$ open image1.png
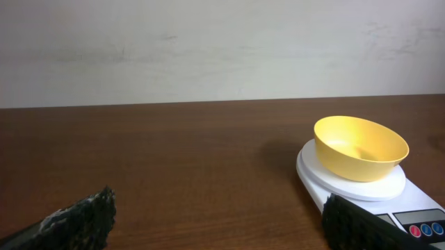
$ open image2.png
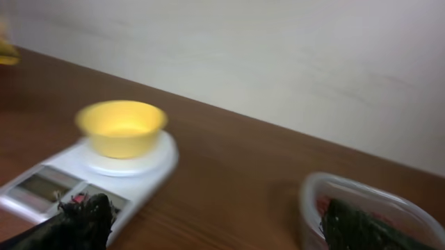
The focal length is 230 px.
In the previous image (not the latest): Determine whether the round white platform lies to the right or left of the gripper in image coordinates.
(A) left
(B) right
(B)
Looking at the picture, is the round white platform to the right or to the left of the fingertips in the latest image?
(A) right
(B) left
(B)
